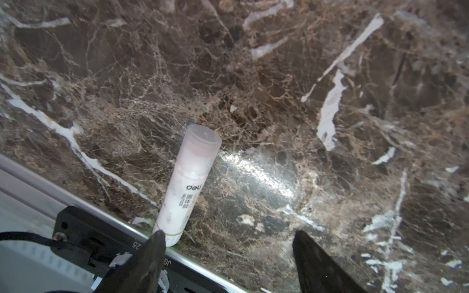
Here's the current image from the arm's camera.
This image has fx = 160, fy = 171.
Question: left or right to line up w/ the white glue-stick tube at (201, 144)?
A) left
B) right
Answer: A

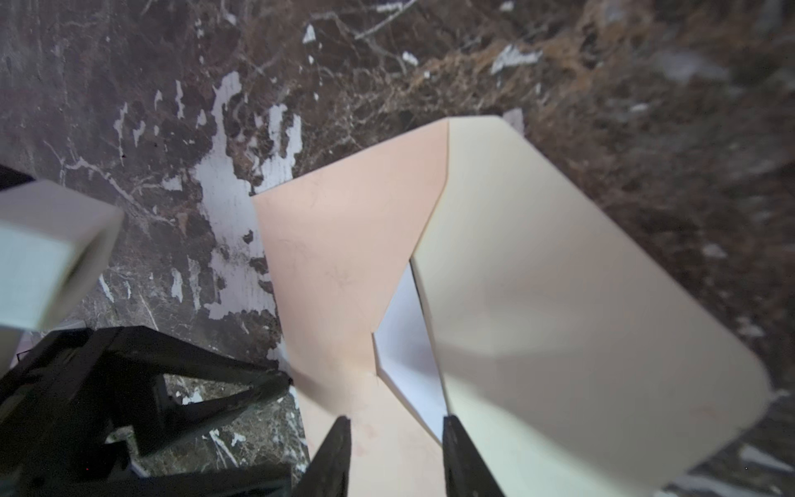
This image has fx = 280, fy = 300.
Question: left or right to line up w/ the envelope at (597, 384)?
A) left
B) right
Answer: B

